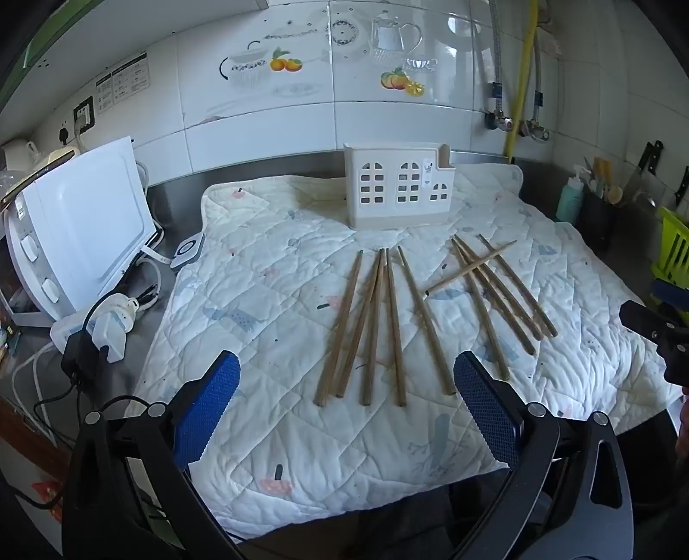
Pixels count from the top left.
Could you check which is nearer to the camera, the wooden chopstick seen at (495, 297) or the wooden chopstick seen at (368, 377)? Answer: the wooden chopstick seen at (368, 377)
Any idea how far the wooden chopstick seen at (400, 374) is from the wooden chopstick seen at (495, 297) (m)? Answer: 0.169 meters
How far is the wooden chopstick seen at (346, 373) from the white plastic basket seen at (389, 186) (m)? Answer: 0.306 meters
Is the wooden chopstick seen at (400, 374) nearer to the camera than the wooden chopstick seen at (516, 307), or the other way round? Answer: the wooden chopstick seen at (400, 374)
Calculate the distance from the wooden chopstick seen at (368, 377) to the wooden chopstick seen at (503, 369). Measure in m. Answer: 0.132 meters
